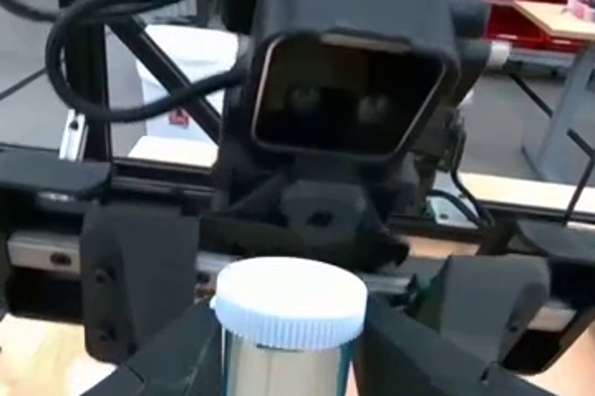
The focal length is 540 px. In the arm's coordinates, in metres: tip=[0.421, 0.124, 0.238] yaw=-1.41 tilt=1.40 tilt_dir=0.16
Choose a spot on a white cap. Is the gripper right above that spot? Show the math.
White cap: at (290, 305)
Where the gripper would land: (284, 315)
Gap right in the picture: about -0.002 m
Gap up in the picture: about -0.017 m
Picture right, in the arm's axes = (cos(yaw), sin(yaw)) = (cos(-1.41), sin(-1.41)) = (0.160, -0.987)
Picture up, in the arm's axes = (-sin(yaw), cos(yaw)) = (0.987, 0.160)
Move = gap right * picture right + gap up * picture up = -0.002 * (0.160, -0.987) + (-0.017) * (0.987, 0.160) = (-0.017, -0.001) m
Goal = tip + move = (0.421, 0.124) + (-0.017, -0.001) = (0.404, 0.123) m
Distance to move = sqrt((-0.017)^2 + (-0.001)^2) = 0.017 m
Lined up (within 0.02 m)? 0.017 < 0.02, so yes
